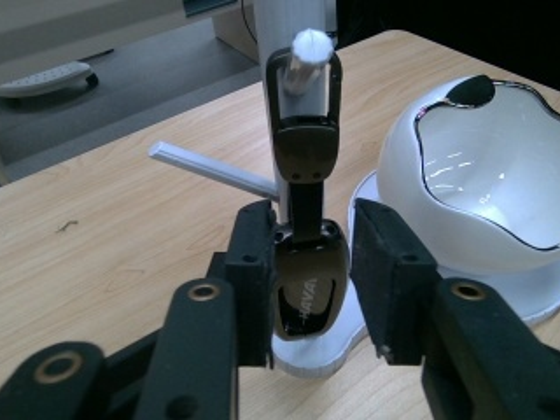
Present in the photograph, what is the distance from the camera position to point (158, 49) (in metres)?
1.97

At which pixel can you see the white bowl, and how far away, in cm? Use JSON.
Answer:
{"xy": [508, 175], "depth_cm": 28.8}

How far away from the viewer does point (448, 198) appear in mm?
301

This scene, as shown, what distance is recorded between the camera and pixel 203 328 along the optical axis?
0.06 metres

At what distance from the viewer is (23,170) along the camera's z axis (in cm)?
137.0

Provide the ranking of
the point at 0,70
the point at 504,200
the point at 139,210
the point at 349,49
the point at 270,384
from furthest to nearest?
the point at 0,70 → the point at 349,49 → the point at 139,210 → the point at 504,200 → the point at 270,384

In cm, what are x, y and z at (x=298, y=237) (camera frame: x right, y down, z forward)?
(0.7, 1.0, 13.7)

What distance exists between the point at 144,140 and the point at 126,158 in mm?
31

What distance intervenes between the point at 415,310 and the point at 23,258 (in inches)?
13.44

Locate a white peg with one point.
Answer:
[310, 46]

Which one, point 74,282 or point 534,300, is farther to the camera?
point 74,282

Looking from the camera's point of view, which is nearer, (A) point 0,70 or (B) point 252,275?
(B) point 252,275

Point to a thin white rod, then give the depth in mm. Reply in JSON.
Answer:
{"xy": [209, 167], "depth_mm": 143}

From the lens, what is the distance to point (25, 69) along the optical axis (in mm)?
1161

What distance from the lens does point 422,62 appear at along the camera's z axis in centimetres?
49.6

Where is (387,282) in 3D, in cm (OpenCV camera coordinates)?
(2.2, 1.5, 7.9)

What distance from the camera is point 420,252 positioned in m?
0.08

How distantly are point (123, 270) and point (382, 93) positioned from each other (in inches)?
13.57

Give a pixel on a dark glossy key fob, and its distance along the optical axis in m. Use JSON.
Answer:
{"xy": [307, 280], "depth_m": 0.157}

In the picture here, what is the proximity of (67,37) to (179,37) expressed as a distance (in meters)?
0.98

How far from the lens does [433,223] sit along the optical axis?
0.22 m
